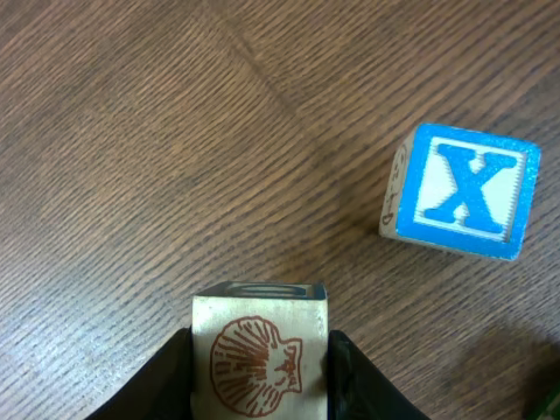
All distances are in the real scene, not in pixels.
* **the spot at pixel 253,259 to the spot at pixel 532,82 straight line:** 10.7 cm
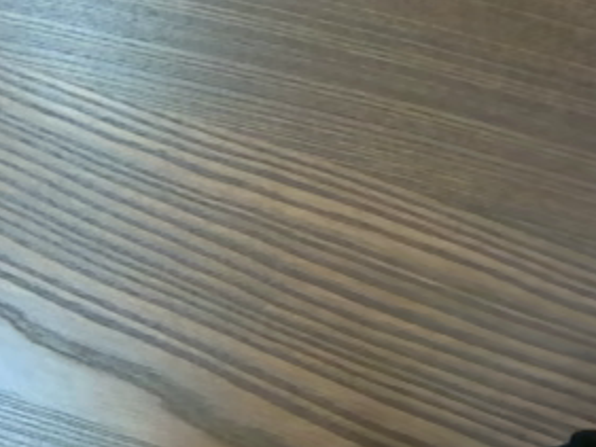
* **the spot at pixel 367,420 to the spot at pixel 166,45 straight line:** 19.2 cm
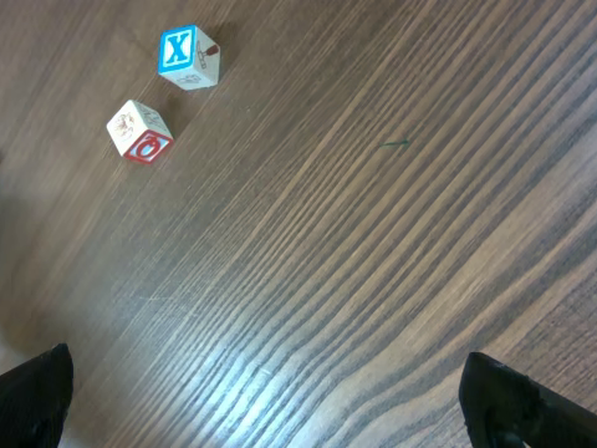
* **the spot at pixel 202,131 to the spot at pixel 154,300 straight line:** 12.7 cm
